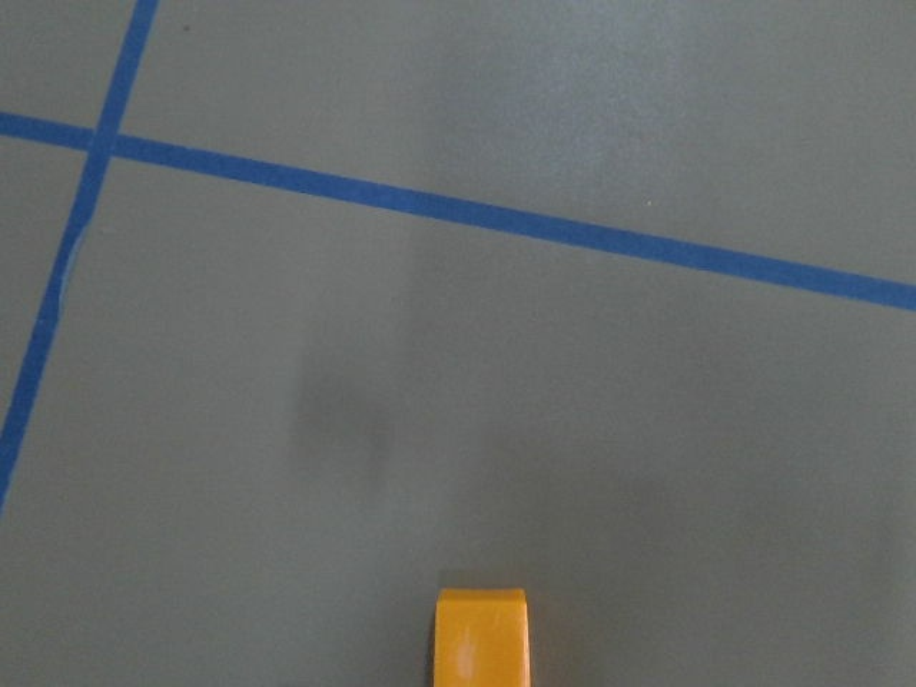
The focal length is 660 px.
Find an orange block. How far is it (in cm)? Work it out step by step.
Location: (481, 623)
Opposite edges: (435, 638), (527, 638)
Size in the image = 527 - 435 = 92 px
Actual size ≈ 3.0 cm
Distance from the camera = focal length × actual size / size in the image = 660 × 3.0 / 92 = 21.5 cm
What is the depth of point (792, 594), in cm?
24.1
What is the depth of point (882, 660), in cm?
23.7
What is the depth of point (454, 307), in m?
0.262
